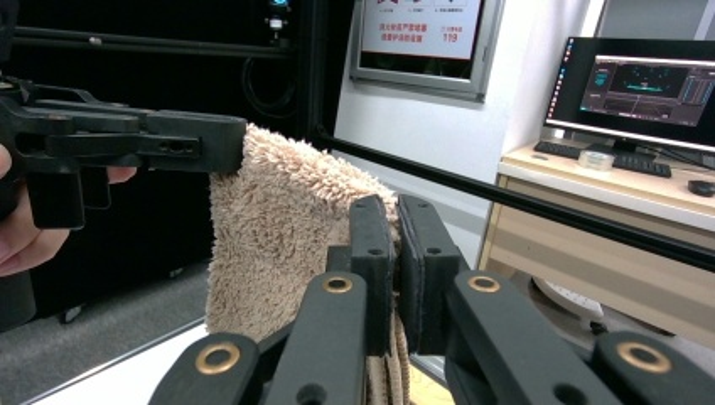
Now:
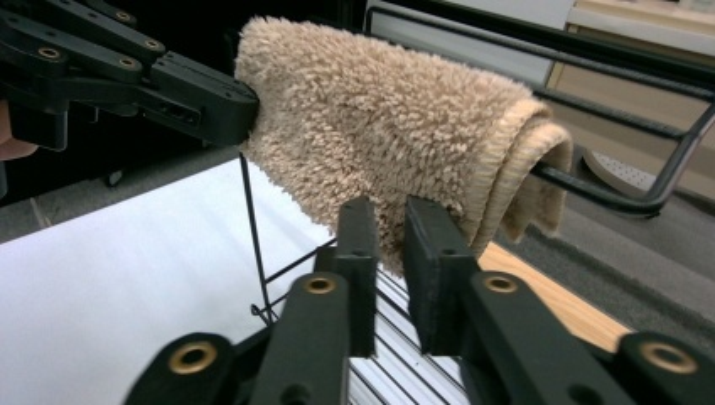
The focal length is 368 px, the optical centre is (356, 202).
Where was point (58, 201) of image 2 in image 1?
[2, 343]
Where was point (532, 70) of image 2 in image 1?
[475, 208]
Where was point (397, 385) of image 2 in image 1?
out of view
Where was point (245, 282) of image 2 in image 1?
out of view
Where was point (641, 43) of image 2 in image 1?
[557, 191]
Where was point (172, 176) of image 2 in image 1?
[135, 309]
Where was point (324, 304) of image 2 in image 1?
on the gripper
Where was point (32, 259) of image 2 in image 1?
out of view
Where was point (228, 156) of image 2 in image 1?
[195, 285]
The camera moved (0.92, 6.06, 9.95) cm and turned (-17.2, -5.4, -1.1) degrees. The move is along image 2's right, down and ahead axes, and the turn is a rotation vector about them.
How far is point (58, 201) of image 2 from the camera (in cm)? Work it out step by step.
Match in image 1: (2, 343)
Lens distortion: small
With the camera's turn undone = (2, 343) rotated by (17.2, 5.4, 1.1) degrees = (80, 215)
Disparity in x = 80 - 58 = 22 px
Pixels from centre = 80 - 356 = -276 px
Depth = (focal length * move right - pixels from centre * move ahead) / disparity = (368 * 0.92 - (-276) * 9.95) / 22 = (338.56 - (-2746.2)) / 22 = 3084.76 / 22 = 140.2 cm
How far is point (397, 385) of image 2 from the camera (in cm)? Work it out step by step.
Match in image 1: out of view, so can't triangulate
Depth by eye: about 31.1 cm
